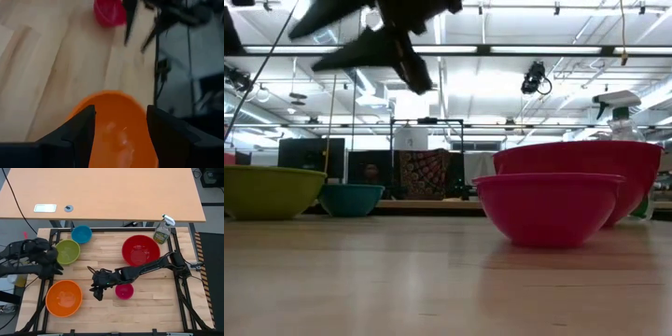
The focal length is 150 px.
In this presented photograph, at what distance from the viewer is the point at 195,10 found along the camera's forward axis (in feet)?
0.755

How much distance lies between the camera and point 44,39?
0.340 m

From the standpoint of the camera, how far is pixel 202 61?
164.7cm

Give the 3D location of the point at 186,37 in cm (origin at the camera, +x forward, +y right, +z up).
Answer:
(187.7, 91.7, 58.2)

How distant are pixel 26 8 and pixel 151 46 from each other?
420 millimetres

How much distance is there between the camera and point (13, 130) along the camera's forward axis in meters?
0.265

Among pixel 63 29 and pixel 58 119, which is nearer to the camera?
pixel 58 119

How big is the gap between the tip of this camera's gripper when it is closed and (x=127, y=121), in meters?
0.258

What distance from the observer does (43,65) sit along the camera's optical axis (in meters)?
0.324

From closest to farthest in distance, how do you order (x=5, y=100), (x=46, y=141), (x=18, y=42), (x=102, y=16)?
(x=46, y=141) < (x=5, y=100) < (x=18, y=42) < (x=102, y=16)

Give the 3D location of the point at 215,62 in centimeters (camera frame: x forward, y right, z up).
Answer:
(154.2, 106.2, 21.7)

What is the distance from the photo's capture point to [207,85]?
1.479m

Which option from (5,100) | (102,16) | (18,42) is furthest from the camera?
(102,16)

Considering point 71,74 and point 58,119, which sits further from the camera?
point 71,74

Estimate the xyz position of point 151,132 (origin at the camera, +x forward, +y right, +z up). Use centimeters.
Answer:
(9.8, 2.5, -3.2)

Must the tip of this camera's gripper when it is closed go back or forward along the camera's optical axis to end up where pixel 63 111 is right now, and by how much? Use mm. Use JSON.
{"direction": "forward", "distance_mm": 215}

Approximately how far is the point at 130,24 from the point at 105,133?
0.251 metres

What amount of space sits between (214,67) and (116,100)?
5.272ft

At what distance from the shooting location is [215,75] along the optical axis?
1455mm

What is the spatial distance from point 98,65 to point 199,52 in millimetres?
1676

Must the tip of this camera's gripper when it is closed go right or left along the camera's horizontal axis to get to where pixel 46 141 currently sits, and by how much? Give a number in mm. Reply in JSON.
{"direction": "left", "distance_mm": 35}

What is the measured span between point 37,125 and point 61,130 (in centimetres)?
26.1

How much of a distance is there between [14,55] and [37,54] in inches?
1.75

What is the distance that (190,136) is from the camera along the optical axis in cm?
6.3

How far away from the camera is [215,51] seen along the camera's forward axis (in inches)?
62.37

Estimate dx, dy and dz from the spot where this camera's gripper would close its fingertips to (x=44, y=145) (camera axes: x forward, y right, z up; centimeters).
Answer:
(-7.4, -2.6, 0.5)

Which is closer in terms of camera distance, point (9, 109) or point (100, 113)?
point (9, 109)
